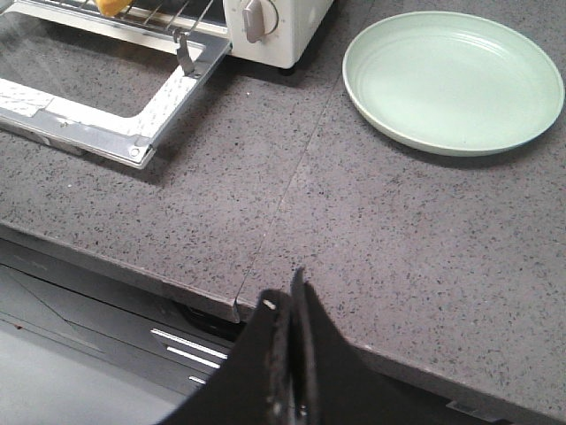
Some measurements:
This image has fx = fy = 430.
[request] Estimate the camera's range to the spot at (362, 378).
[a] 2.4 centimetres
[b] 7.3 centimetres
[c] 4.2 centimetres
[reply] [b]
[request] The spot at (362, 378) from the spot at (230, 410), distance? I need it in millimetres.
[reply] 22 millimetres
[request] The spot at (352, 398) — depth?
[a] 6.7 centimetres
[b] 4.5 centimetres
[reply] [a]
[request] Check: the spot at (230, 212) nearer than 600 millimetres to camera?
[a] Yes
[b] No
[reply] [a]
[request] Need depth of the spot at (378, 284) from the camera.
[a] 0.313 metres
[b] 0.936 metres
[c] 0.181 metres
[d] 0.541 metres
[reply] [a]
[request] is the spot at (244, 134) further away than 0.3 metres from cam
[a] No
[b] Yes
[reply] [b]
